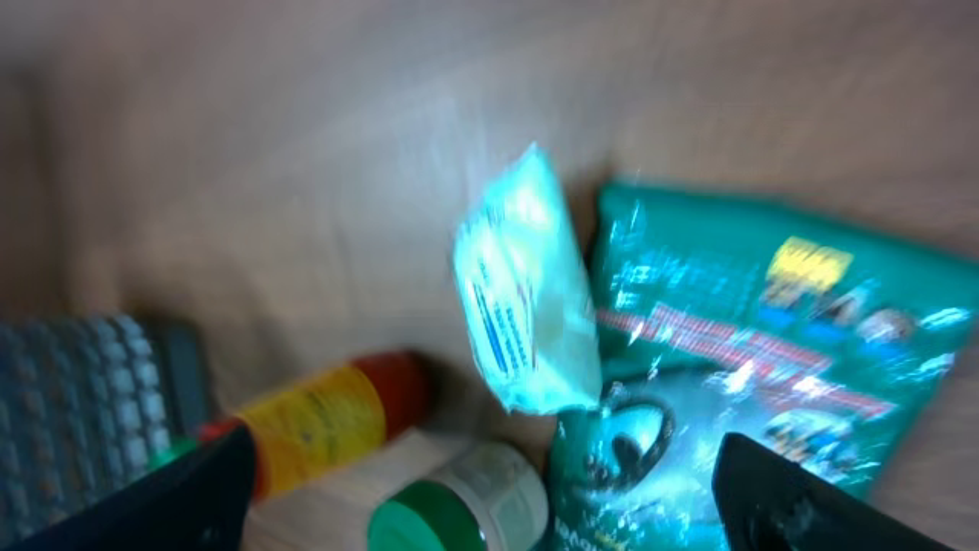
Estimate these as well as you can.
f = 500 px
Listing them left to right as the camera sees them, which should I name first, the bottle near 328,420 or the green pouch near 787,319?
The bottle.
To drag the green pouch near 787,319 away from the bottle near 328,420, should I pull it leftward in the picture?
No.
